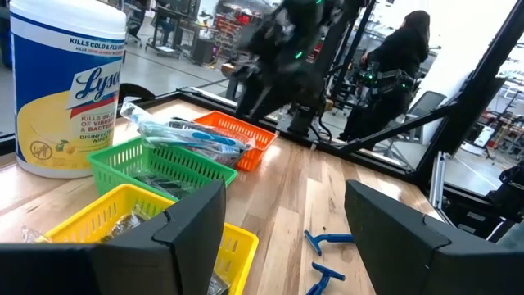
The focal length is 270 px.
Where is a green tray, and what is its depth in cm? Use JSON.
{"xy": [172, 162], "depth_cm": 40.2}
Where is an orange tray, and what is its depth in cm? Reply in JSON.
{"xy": [215, 119], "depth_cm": 61.2}
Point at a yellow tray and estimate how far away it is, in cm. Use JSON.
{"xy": [88, 225], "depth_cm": 23.6}
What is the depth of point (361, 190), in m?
0.09
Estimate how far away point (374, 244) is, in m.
0.08
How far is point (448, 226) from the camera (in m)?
0.07
